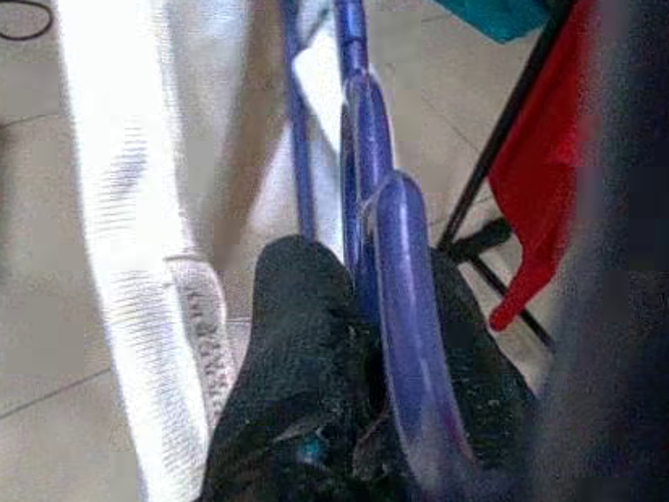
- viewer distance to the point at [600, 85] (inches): 2.4
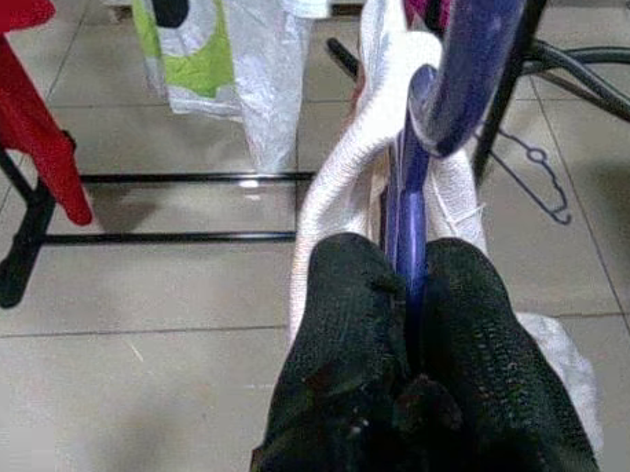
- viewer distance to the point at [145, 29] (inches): 27.6
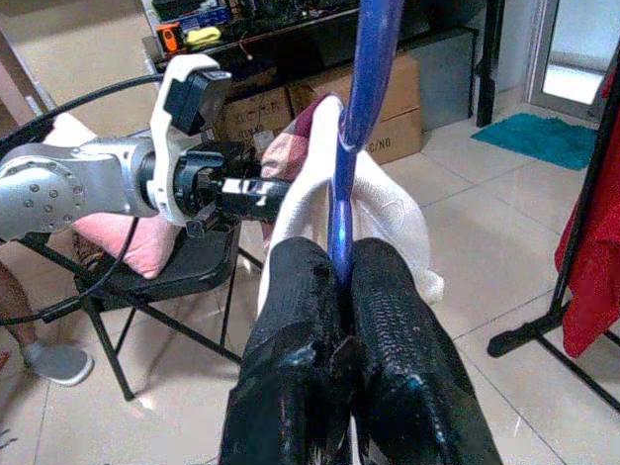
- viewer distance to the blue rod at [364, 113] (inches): 2.8
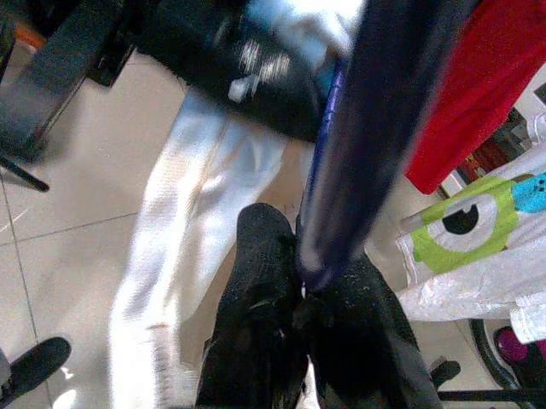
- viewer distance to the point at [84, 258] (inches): 31.4
